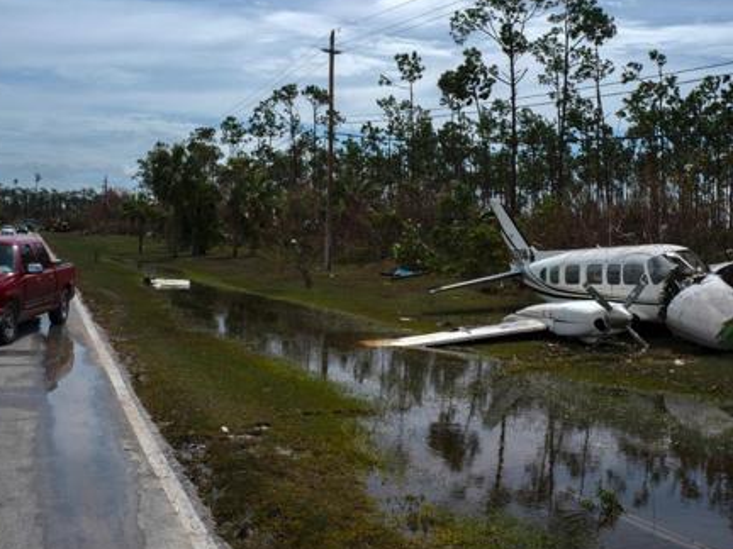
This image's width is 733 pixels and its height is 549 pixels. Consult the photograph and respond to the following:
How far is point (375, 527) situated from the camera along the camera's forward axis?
725 cm

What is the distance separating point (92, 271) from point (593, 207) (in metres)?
23.0

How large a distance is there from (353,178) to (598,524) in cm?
5257

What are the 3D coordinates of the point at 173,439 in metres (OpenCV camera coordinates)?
(-2.11, 1.81, 10.11)

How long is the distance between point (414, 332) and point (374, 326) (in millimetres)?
1812

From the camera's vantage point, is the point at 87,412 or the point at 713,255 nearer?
the point at 87,412

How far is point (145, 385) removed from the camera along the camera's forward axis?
13317 millimetres

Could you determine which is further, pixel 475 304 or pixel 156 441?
pixel 475 304

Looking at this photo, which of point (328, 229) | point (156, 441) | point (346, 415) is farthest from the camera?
point (328, 229)

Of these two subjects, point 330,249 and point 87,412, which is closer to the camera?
point 87,412

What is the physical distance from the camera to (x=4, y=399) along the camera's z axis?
38.8 ft

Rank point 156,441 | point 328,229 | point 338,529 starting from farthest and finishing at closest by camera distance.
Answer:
point 328,229, point 156,441, point 338,529

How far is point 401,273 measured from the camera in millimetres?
38711

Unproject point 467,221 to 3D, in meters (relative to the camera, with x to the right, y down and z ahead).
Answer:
(4.43, -2.34, 39.30)

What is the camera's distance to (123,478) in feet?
27.5

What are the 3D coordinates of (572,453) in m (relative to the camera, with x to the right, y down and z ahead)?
(2.36, 2.04, 10.27)

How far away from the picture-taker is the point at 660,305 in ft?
62.8

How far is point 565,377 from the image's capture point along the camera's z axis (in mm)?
15635

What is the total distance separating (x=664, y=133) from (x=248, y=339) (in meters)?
30.3

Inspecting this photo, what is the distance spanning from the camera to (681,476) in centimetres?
932

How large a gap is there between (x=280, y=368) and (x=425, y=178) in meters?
47.4

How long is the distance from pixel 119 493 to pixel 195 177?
53763 mm

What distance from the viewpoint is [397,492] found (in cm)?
848
